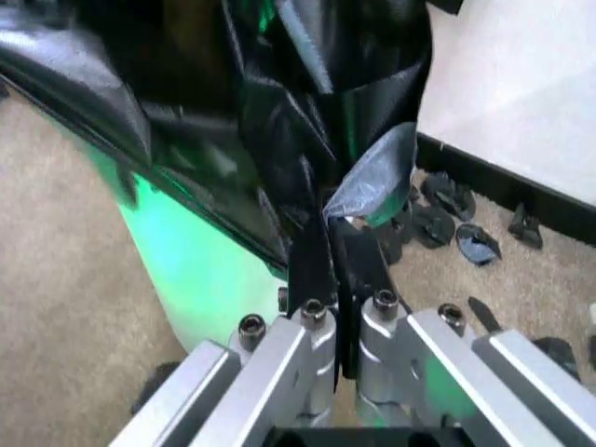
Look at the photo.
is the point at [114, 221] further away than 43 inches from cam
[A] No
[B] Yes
[A]
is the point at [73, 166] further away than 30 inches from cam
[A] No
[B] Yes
[A]
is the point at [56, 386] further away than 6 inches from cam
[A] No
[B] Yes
[B]
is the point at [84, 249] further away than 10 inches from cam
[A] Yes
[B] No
[A]
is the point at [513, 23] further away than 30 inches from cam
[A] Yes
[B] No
[B]
